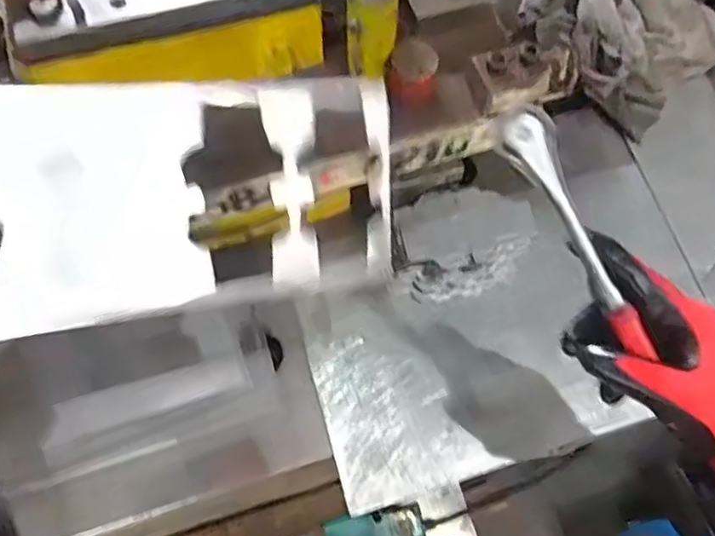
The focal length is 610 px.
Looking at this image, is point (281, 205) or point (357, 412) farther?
point (357, 412)

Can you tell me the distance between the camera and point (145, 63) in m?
0.496

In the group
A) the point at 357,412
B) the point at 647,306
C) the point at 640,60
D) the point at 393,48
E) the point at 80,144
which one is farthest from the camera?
the point at 640,60

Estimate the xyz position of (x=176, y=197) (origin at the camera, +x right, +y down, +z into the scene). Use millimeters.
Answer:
(-98, -38, 340)

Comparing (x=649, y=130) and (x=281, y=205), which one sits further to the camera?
(x=649, y=130)

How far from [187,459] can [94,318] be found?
0.253m

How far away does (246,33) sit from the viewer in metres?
0.503

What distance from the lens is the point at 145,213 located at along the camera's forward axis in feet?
1.107

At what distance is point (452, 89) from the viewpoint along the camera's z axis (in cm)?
56.7

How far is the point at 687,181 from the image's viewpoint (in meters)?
0.656

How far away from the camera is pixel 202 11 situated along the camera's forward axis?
0.484 m

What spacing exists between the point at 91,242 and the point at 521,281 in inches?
16.41

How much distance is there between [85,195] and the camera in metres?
0.323

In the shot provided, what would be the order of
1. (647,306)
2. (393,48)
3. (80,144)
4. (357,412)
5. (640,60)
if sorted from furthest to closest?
(640,60) > (357,412) > (393,48) > (647,306) > (80,144)

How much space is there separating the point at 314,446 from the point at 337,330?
112 mm

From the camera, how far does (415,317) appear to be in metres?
0.596

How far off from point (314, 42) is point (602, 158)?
0.367m

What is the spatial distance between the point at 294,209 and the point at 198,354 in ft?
0.734

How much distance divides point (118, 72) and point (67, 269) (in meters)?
0.228

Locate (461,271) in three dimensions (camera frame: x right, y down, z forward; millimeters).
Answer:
(101, 4, 587)

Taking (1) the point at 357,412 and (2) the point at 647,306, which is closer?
(2) the point at 647,306

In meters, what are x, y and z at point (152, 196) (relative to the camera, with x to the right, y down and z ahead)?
(-0.110, -0.038, 0.336)

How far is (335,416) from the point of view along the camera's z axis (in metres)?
0.563
